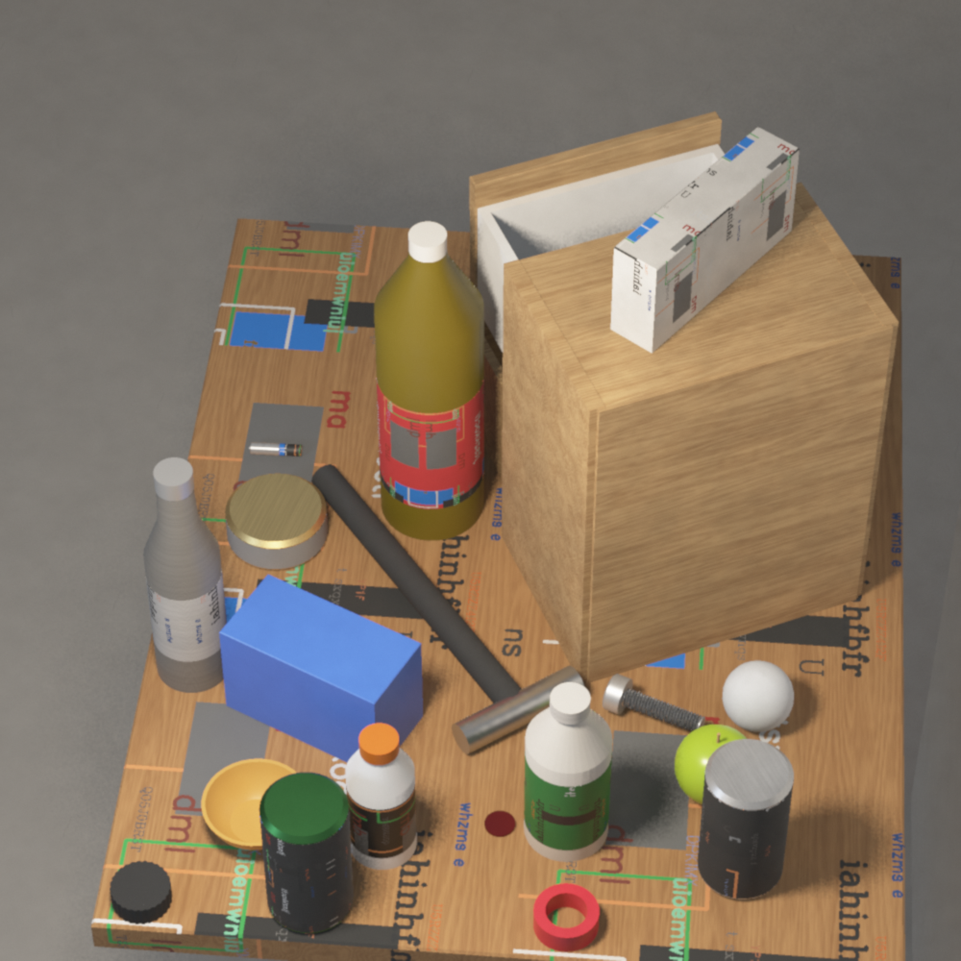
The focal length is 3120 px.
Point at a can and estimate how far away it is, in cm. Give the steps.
Pixel: (276, 521)
Opposite edges: (226, 521), (327, 521)
Apparent size = 327 - 226 = 101 px
Actual size ≈ 8.4 cm
Depth = focal length · actual size / apparent size = 3120 · 8.4 / 101 = 259.5 cm
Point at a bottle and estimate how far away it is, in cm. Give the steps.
Pixel: (567, 776)
Opposite edges: (525, 771), (611, 772)
Apparent size = √((611 - 525)² + (772 - 771)²) = 86 px
Actual size ≈ 6.4 cm
Depth = focal length · actual size / apparent size = 3120 · 6.4 / 86 = 232.2 cm
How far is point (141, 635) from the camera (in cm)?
364.4
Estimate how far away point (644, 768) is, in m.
2.48
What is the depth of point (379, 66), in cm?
434.1
